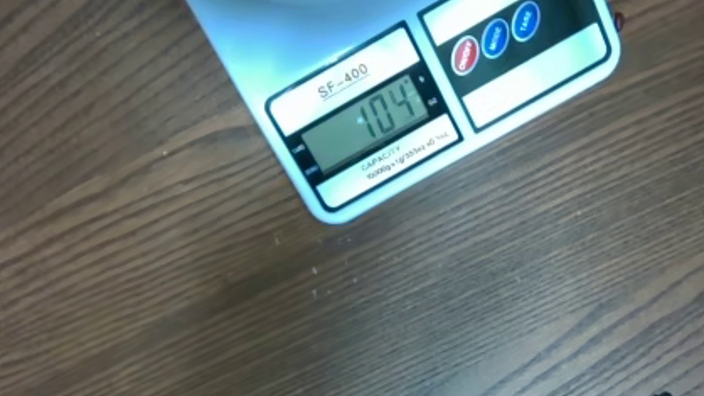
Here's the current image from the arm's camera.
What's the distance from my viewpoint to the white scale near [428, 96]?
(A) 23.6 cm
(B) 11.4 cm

(A) 23.6 cm

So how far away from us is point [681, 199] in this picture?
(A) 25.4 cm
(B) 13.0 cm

(A) 25.4 cm

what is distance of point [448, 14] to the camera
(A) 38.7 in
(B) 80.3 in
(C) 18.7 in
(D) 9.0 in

(D) 9.0 in

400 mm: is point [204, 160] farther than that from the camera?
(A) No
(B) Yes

(A) No

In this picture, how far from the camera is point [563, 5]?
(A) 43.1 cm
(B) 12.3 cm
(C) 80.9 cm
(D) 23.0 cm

(D) 23.0 cm

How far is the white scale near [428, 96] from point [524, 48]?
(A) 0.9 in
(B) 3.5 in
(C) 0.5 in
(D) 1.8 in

(D) 1.8 in

